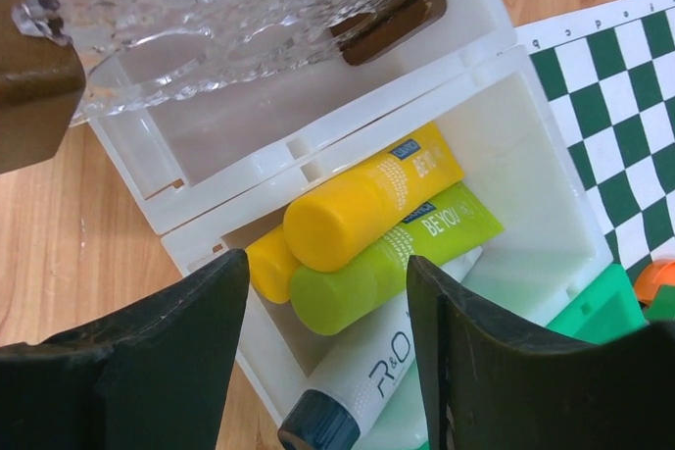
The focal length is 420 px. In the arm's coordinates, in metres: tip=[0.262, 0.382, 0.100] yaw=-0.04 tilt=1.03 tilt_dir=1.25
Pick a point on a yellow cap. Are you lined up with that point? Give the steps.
Yellow cap: at (272, 263)
Going straight down, the gripper lands at: (325, 263)
Gap right in the picture ≈ -0.012 m
Gap up in the picture ≈ 0.000 m
Picture right, in the arm's axes = (cos(yaw), sin(yaw)) = (cos(-0.04), sin(-0.04)) = (0.999, -0.040)
Picture up, in the arm's axes = (-sin(yaw), cos(yaw)) = (0.040, 0.999)
Move = gap right × picture right + gap up × picture up = -0.012 × (0.999, -0.040) + 0.000 × (0.040, 0.999) = (-0.012, 0.000) m
New position = tip + move = (0.262, 0.382) + (-0.012, 0.000) = (0.250, 0.382) m
Distance to move = √((-0.012)² + 0.000²) = 0.012 m
Lined up (within 0.02 m)? 0.012 < 0.02, so yes
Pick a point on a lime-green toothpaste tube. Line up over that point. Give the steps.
Lime-green toothpaste tube: at (452, 224)
Going straight down, the gripper lands at: (325, 263)
Gap right in the picture ≈ 0.084 m
Gap up in the picture ≈ 0.017 m
Picture right, in the arm's axes = (cos(yaw), sin(yaw)) = (cos(-0.04), sin(-0.04)) = (0.999, -0.040)
Picture up, in the arm's axes = (-sin(yaw), cos(yaw)) = (0.040, 0.999)
Move = gap right × picture right + gap up × picture up = 0.084 × (0.999, -0.040) + 0.017 × (0.040, 0.999) = (0.085, 0.014) m
New position = tip + move = (0.262, 0.382) + (0.085, 0.014) = (0.347, 0.396) m
Distance to move = √(0.085² + 0.014²) = 0.086 m
Already lined up (within 0.02 m)? 0.086 ≥ 0.02, so no
